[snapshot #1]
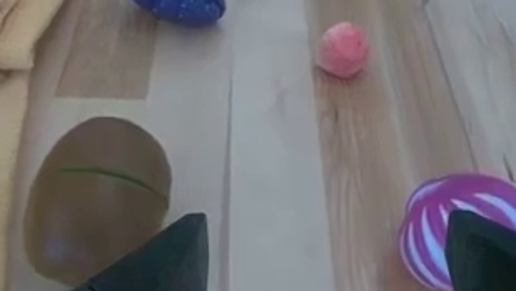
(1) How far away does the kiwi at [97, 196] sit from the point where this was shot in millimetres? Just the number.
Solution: 193
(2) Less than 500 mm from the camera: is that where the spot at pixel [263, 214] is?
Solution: yes
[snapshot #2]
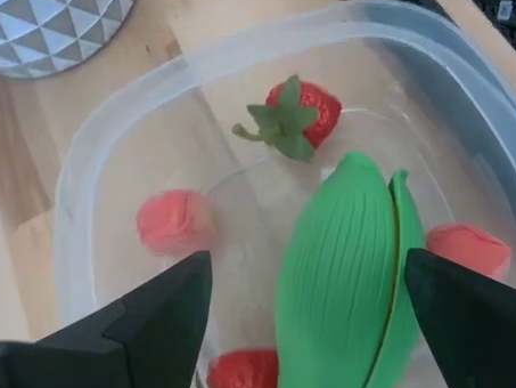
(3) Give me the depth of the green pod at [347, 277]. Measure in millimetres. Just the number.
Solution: 110
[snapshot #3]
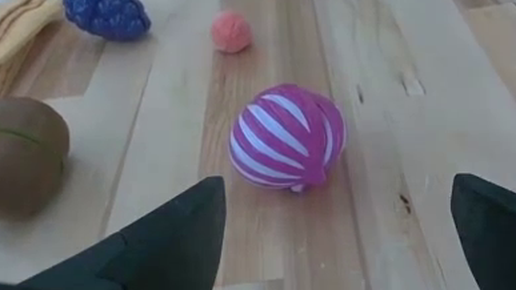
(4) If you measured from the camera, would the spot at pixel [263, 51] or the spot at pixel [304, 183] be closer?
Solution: spot at pixel [304, 183]
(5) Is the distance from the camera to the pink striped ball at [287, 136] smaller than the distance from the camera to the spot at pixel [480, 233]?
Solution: no
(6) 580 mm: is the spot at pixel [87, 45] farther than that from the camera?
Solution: no
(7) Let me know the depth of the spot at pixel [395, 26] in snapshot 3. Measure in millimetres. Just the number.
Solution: 288
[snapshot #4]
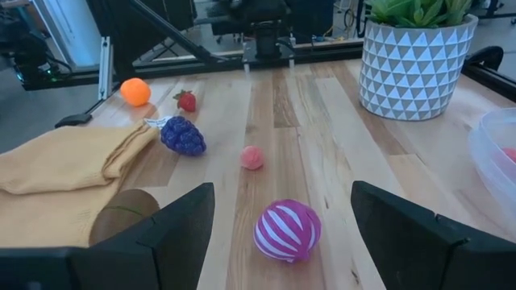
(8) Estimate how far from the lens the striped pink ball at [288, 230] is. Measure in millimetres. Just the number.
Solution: 194
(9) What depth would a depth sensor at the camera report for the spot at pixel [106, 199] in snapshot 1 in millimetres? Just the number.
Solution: 193
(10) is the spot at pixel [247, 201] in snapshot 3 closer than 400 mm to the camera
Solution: yes
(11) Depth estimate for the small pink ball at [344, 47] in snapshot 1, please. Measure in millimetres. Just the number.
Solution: 282
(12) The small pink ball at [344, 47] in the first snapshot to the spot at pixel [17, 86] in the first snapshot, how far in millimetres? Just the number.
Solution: 164
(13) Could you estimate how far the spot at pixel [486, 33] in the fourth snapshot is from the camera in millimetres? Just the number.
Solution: 3216
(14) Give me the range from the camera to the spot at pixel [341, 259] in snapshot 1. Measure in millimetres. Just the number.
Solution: 231
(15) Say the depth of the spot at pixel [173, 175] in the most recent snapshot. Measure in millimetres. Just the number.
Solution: 329
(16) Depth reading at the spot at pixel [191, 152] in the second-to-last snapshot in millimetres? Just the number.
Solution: 247
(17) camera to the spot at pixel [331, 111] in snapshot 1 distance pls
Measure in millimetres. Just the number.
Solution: 282
